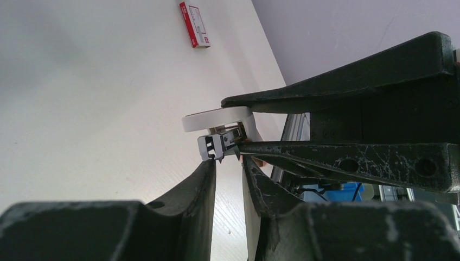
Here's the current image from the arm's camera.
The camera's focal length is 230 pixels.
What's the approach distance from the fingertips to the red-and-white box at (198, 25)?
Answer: 28.5 centimeters in the pointing direction.
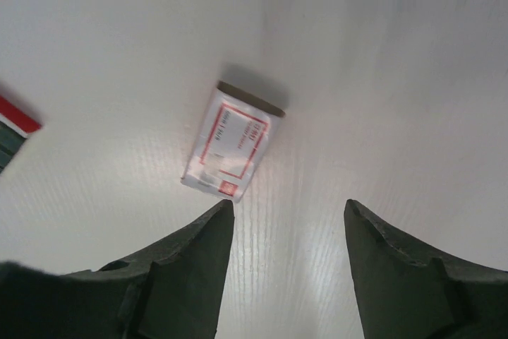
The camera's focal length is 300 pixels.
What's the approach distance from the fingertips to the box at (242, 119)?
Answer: 4.4 centimeters in the pointing direction.
